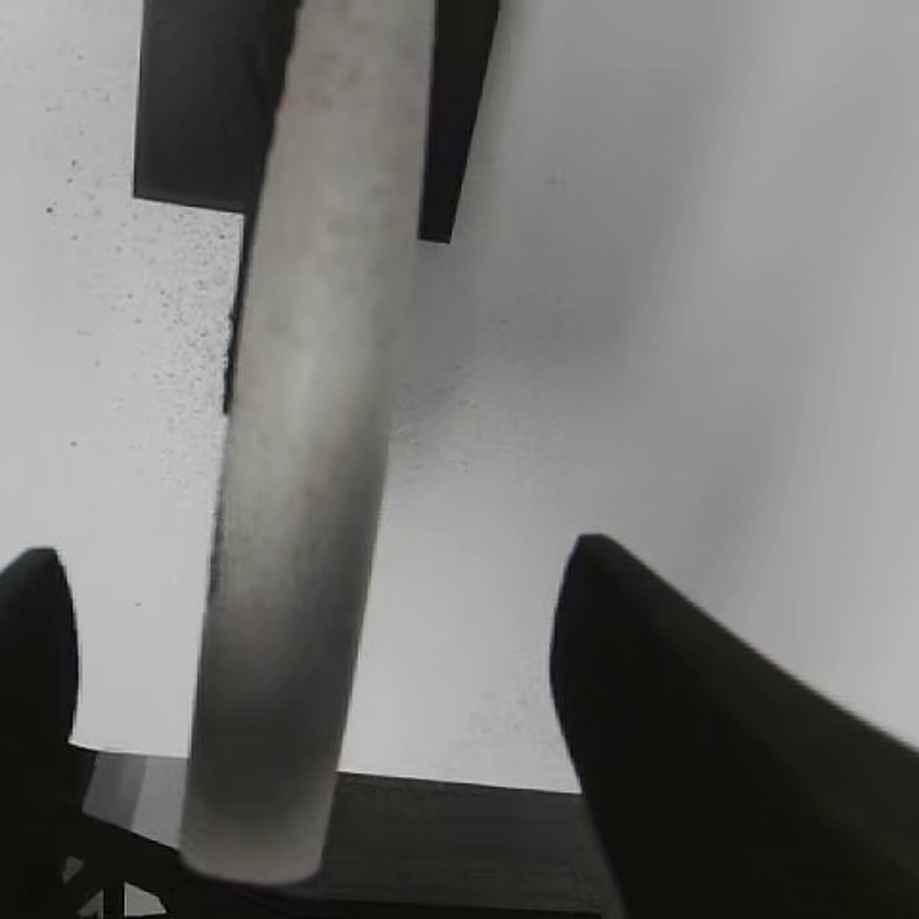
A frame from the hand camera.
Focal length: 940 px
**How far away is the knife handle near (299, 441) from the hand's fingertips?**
3.2 centimetres

